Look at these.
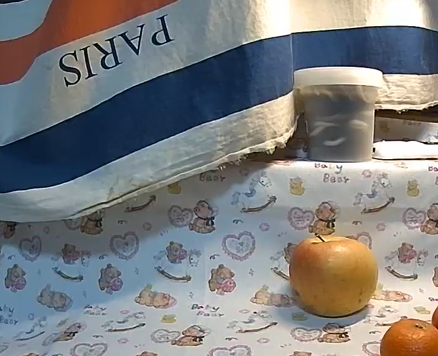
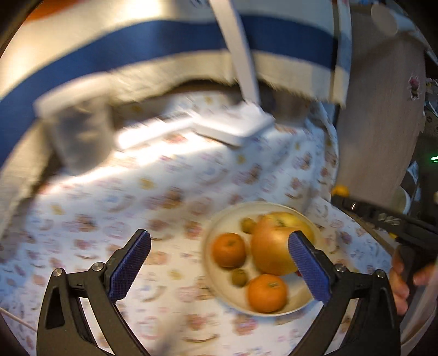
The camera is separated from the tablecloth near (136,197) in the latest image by 193 millimeters.
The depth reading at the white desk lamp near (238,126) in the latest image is 213 millimeters.
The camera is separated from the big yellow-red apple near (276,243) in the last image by 168 millimeters.
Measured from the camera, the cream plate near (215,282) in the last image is 190 millimeters away.
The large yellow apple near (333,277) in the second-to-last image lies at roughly 312 millimeters from the camera.
